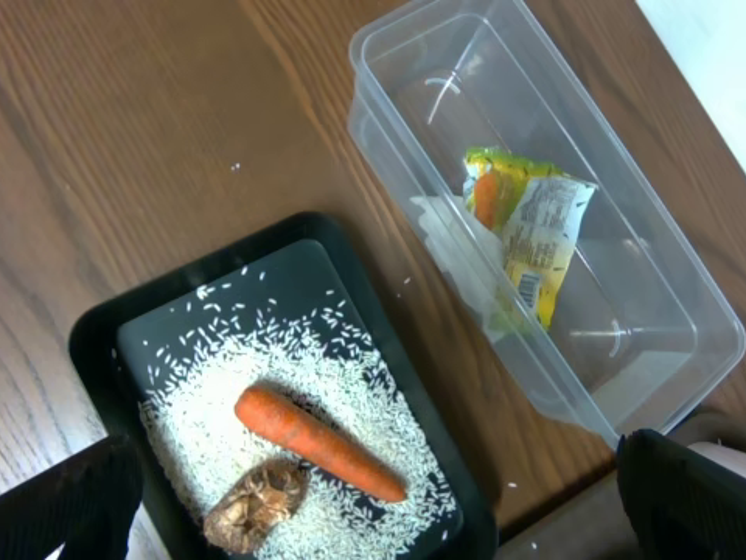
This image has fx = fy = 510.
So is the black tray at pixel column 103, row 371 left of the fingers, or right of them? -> Left
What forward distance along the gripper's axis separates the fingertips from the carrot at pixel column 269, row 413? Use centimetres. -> 18.9 centimetres
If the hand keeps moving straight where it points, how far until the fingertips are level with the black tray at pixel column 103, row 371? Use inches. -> 7.8 inches
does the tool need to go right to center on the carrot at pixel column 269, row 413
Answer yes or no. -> No
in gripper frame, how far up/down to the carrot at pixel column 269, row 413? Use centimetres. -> Down 15.2 centimetres
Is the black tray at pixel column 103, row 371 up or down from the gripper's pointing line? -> Down
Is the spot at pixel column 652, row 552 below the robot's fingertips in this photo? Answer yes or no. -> Yes
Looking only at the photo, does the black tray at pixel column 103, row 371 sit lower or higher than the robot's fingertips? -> Higher
